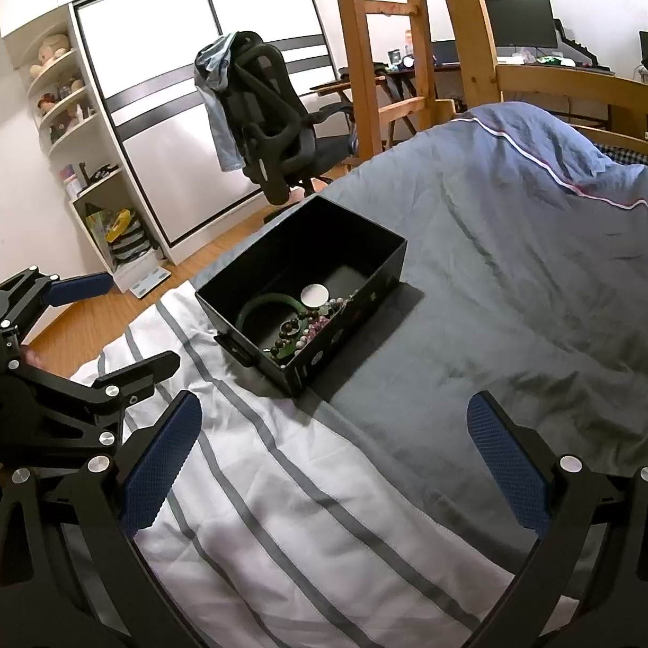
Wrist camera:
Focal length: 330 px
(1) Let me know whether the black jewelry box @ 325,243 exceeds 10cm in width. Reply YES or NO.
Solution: YES.
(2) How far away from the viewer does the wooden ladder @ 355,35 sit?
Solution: About 48.8cm.
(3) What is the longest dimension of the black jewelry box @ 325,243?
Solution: About 19.0cm.
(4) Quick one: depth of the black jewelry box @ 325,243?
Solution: About 38.3cm.
